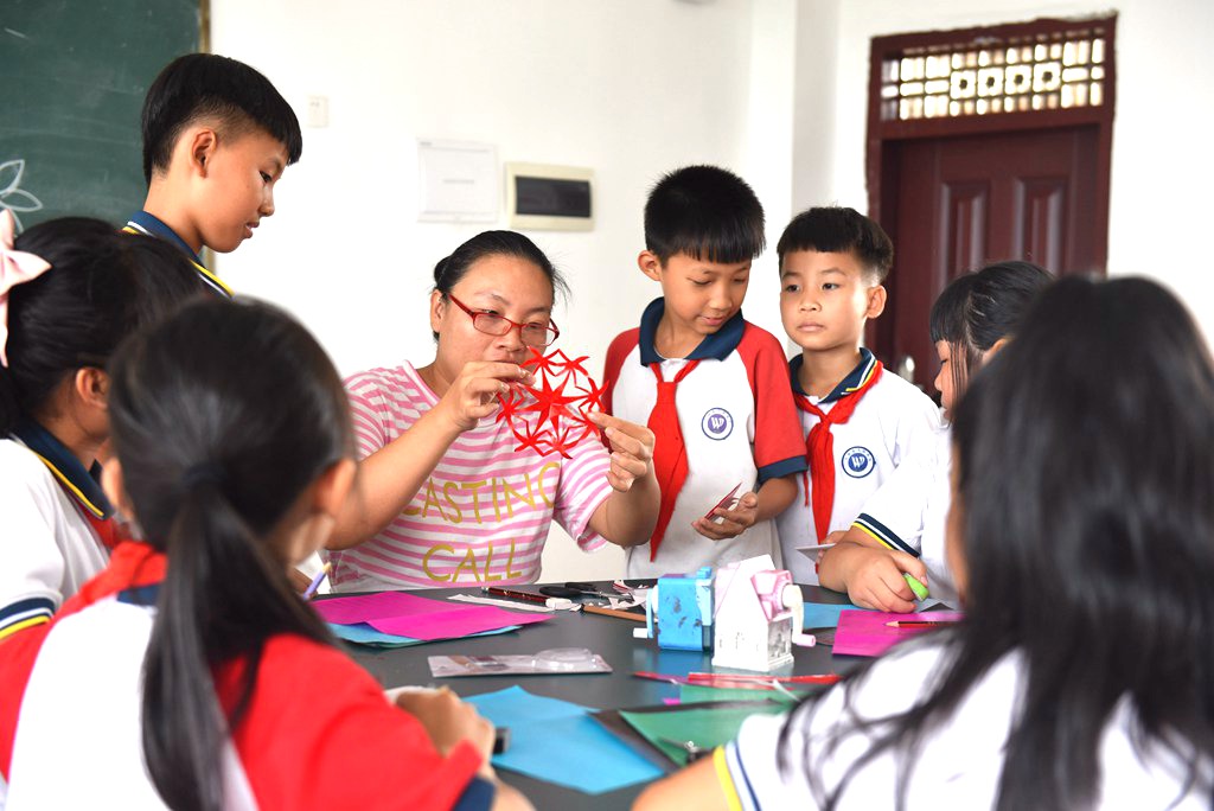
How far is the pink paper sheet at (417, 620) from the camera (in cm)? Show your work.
Opposite edges: (313, 603), (550, 617)
True size parallel to the image plane ≈ 35.0 cm
Size in the image = √((550 − 313)² + (617 − 603)²) = 237 px
Focal length ≈ 1230 px
Distance from the camera = focal length × true size / size in the image = 1230 × 35.0 / 237 = 181.6 cm
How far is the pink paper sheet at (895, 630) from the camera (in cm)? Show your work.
Opposite edges: (837, 622), (956, 622)
True size parallel to the image plane ≈ 17.1 cm
Size in the image = 956 − 837 = 119 px
Distance from the camera = focal length × true size / size in the image = 1230 × 17.1 / 119 = 176.7 cm
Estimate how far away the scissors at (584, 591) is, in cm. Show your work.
Opposite edges: (539, 591), (614, 589)
True size parallel to the image plane ≈ 12.2 cm
Size in the image = √((614 − 539)² + (591 − 589)²) = 75 px
Distance from the camera = focal length × true size / size in the image = 1230 × 12.2 / 75 = 200.1 cm
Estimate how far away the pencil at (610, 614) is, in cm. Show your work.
Opposite edges: (583, 609), (646, 617)
True size parallel to the image plane ≈ 9.7 cm
Size in the image = √((646 − 583)² + (617 − 609)²) = 64 px
Distance from the camera = focal length × true size / size in the image = 1230 × 9.7 / 64 = 186.4 cm
